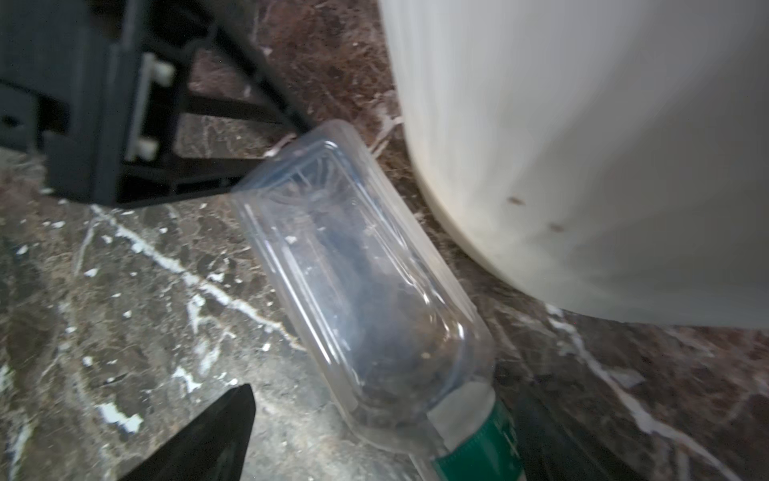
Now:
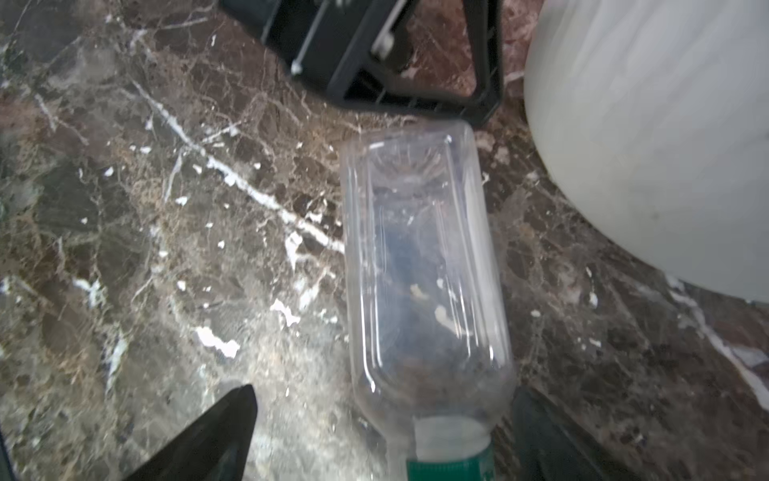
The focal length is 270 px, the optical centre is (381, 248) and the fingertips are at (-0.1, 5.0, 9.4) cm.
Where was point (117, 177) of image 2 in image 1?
[30, 255]
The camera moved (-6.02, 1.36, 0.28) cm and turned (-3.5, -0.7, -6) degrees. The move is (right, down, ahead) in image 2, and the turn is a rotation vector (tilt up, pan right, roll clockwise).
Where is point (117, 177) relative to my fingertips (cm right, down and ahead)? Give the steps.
Match in image 1: (30, 255)
Lens distortion: small
With the camera's turn undone = (30, 255) rotated by (3.5, 0.7, 6) degrees = (39, 202)
Parallax in x = 39 - 117 = -78 px
Pixels from centre = 39 - 381 = -342 px
Depth = (focal length × move right - pixels from centre × move ahead) / parallax = (270 × (-6.02) - (-342) × 0.28) / (-78) = (-1625.4 - (-95.76)) / (-78) = -1529.64 / (-78) = 19.6 cm
Right of the camera ≈ -19.2 cm
Down from the camera ≈ -4.8 cm
From the fingertips = (right, down, depth) - fingertips = (-19.2, -4.8, 19.6) - (-0.1, 5.0, 9.4) = (-19.1, -9.8, 10.2) cm
Would the fingertips close on that exact spot? no
